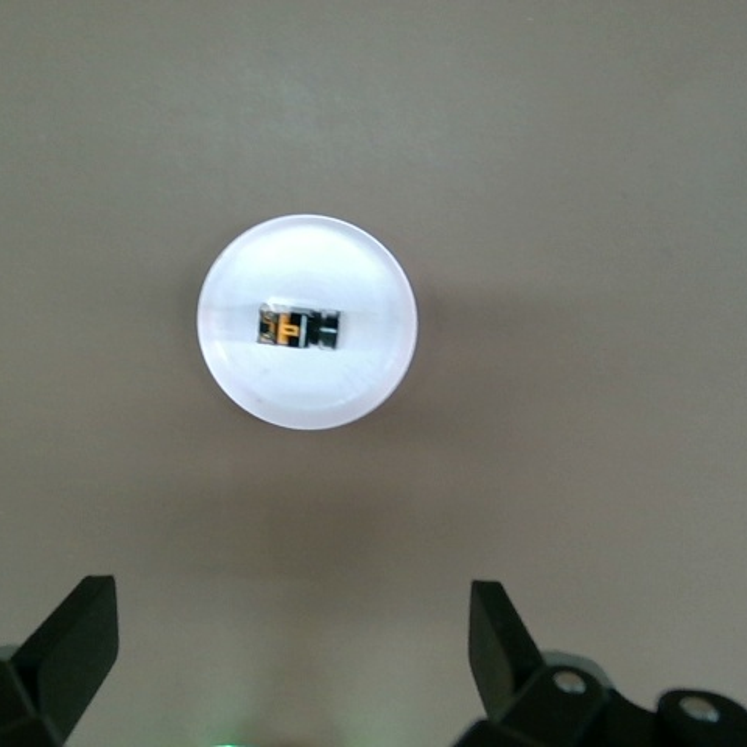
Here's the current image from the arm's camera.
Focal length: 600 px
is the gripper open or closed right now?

it's open, with a wide gap between the two fingers.

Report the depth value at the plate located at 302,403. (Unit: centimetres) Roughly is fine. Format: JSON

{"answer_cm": 54}

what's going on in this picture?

a gripper's dark fingers are at the bottom edge of the view, with a round white dish holding a little black and orange item on a plain surface ahead of them.

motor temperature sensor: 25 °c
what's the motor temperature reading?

the motor temperature reads 25 °c.

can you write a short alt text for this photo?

a small black and orange object sits on a round white dish on a plain greyish surface.

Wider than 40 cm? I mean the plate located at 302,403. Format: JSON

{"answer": false}

